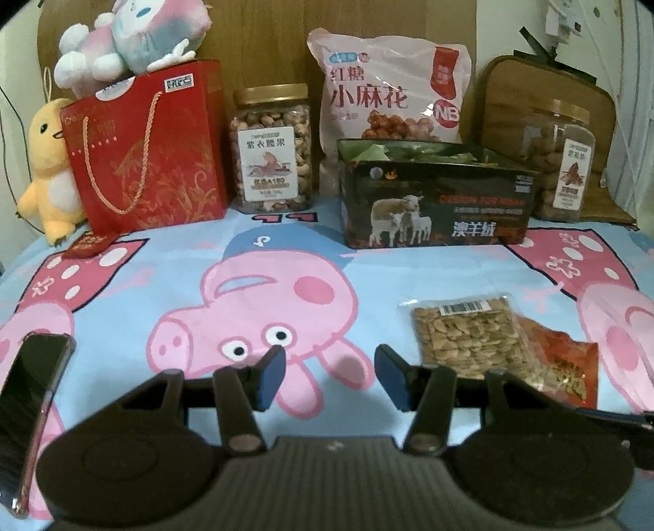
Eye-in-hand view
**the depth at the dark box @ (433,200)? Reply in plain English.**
0.254 m or so.

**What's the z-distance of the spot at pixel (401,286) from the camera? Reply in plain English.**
About 0.233 m.

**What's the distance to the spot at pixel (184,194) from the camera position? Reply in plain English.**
The depth is 0.317 m.

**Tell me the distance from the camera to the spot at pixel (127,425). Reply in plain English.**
Roughly 0.056 m from the viewpoint.

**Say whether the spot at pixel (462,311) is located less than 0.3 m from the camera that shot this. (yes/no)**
Yes.

